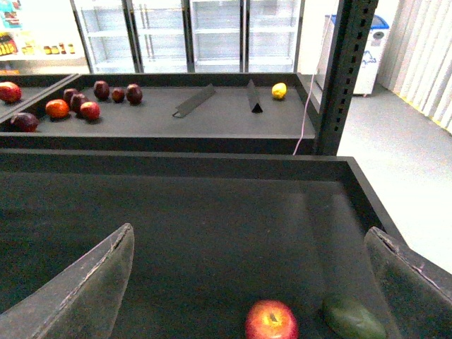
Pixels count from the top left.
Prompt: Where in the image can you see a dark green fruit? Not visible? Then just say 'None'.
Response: <354, 319>

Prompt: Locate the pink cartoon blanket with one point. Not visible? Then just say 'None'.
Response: None

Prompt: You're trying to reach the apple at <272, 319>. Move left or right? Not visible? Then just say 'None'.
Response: Right

